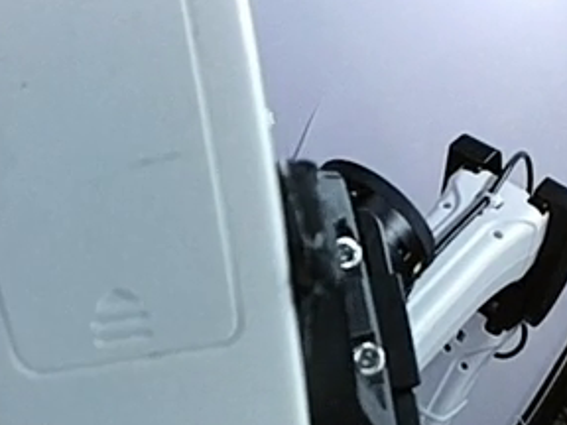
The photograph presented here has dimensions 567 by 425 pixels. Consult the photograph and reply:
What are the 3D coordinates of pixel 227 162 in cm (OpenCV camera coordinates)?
(-0.5, -0.5, 6.6)

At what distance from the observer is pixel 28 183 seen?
6.3cm

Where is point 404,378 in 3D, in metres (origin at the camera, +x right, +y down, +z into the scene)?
(0.028, 0.037, 0.148)

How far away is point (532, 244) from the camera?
15.04 inches

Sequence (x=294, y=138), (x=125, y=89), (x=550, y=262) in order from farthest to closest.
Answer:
(x=294, y=138) > (x=550, y=262) > (x=125, y=89)

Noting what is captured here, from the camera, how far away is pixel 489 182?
39.6cm

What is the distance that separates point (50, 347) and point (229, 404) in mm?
20

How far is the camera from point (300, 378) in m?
0.07

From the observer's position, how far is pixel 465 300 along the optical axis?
1.140ft

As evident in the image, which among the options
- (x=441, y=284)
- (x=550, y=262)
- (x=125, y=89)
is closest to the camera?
(x=125, y=89)

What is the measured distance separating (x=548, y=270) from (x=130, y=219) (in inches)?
15.36

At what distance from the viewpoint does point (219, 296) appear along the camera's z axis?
6.8cm

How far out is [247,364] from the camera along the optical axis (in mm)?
70

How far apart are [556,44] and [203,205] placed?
72.4cm

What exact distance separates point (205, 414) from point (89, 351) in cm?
1.4

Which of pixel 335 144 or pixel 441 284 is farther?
pixel 335 144

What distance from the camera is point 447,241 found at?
1.186 feet

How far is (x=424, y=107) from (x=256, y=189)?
667mm

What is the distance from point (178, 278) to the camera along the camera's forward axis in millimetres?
67

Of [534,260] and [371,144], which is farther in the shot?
[371,144]

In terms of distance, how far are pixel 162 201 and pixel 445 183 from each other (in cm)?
38.5

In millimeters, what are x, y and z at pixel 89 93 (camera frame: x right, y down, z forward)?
(-18, -12, 63)

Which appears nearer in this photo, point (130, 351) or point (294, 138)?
point (130, 351)
